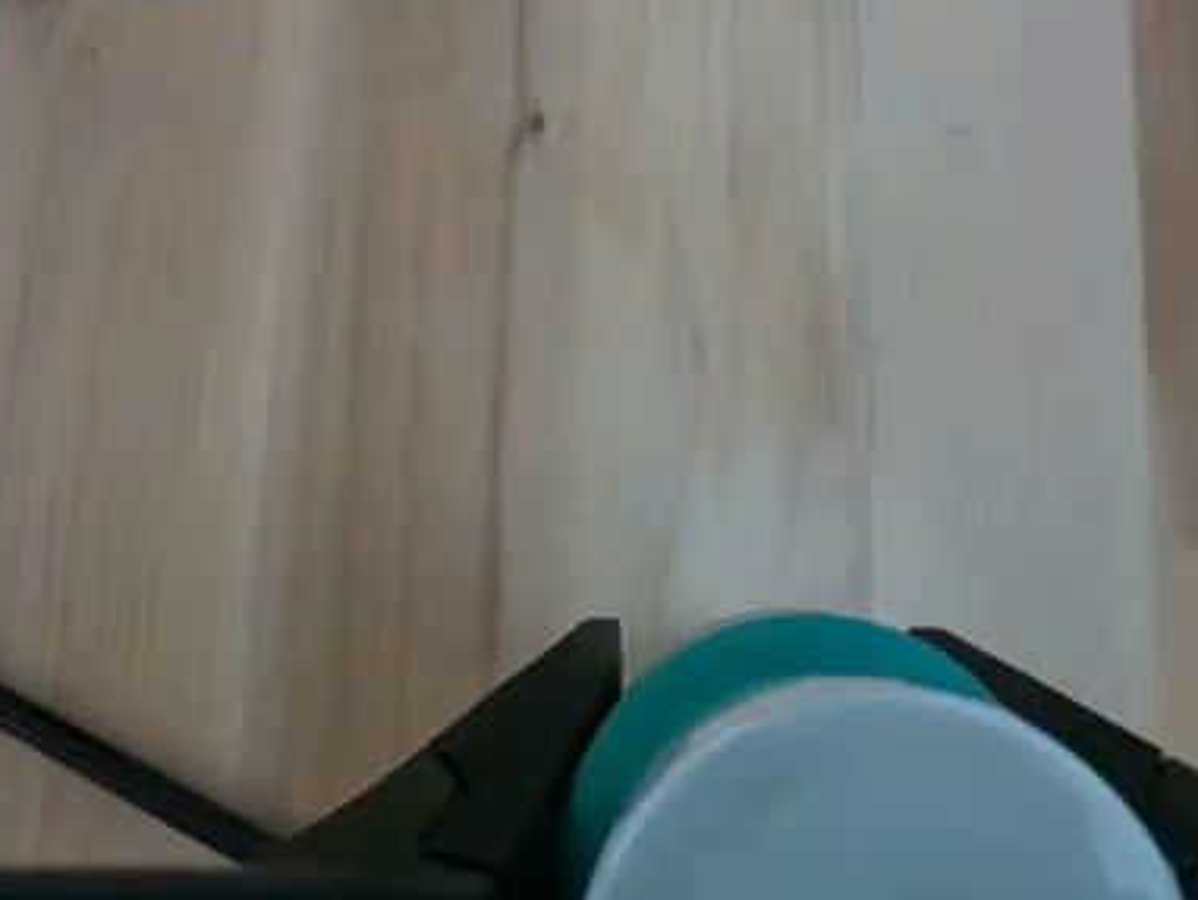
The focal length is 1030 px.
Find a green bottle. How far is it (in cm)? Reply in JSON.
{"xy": [875, 838], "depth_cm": 5.5}
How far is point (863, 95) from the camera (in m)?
0.16
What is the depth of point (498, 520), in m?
0.14
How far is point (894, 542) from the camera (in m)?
0.15
